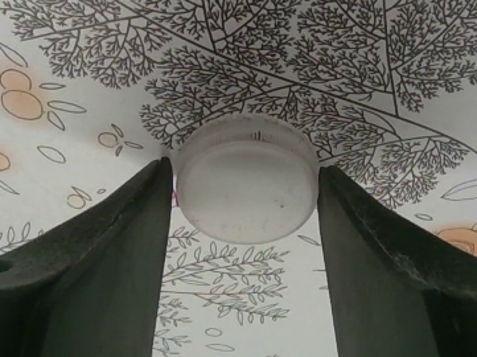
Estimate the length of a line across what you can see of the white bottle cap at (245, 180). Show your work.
True span ≈ 3.7 cm
Opposite edges: (245, 115), (245, 243)
Span in pixels = 243 − 115 = 128 px
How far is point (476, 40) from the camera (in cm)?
12.6
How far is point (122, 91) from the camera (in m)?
0.14
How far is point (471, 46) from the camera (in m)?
0.13
